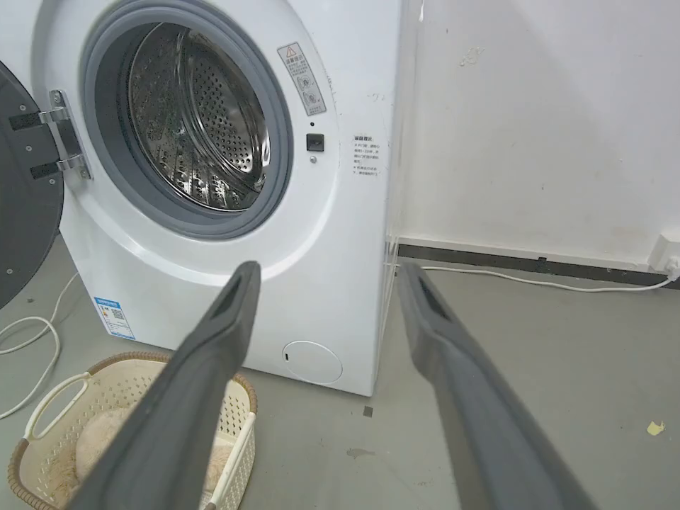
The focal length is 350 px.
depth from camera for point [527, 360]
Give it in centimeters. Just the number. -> 75.3
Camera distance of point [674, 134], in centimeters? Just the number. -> 76.8
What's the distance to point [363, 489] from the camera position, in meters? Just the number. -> 0.538
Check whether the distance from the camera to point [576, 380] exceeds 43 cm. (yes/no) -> Yes.
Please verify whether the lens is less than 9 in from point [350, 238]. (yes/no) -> No.
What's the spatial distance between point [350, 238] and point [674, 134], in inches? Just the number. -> 32.1
